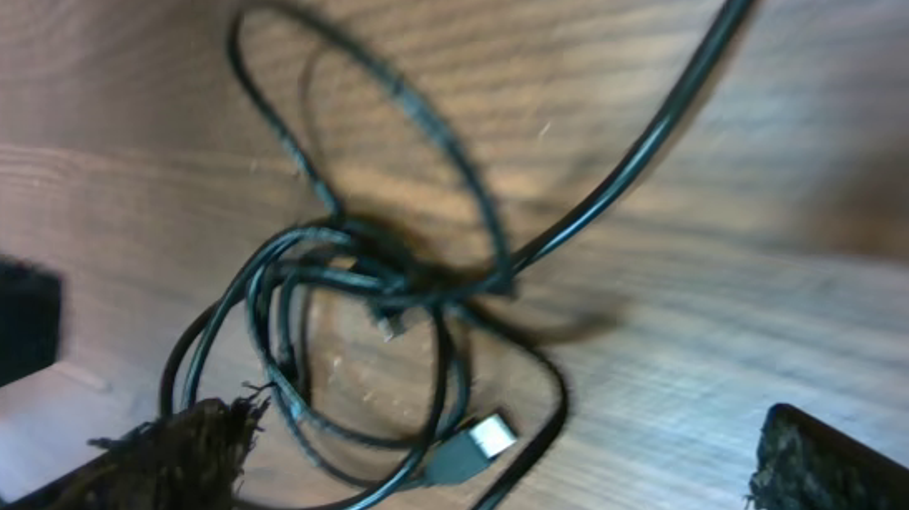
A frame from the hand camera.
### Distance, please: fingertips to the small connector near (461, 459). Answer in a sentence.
The Euclidean distance from the gripper fingertips to the small connector near (461, 459) is 4.5 inches.

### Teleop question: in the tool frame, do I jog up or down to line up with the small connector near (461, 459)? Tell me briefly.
It's down.

